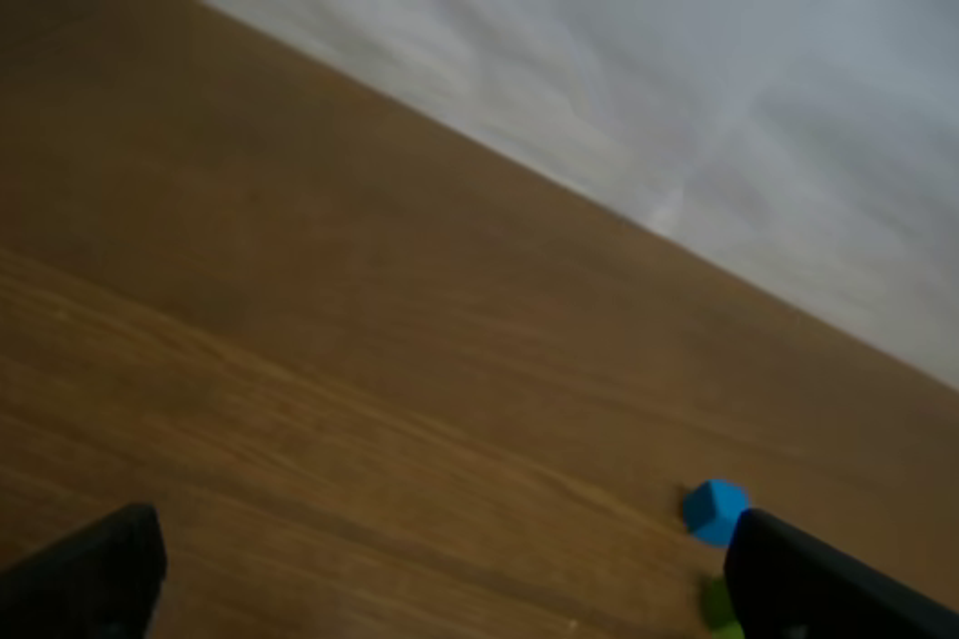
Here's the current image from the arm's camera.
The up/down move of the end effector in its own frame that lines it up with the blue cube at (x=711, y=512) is 17.5 centimetres down.
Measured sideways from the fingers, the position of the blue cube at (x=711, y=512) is 14.7 centimetres right.
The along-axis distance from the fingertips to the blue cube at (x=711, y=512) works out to 19.7 centimetres.
